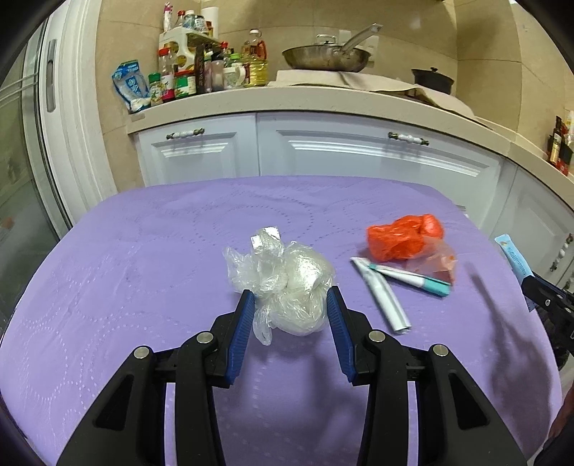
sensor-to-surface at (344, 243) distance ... 24.8 centimetres
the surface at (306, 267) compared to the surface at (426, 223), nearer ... the surface at (306, 267)
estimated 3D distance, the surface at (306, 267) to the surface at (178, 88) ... 65.5 centimetres
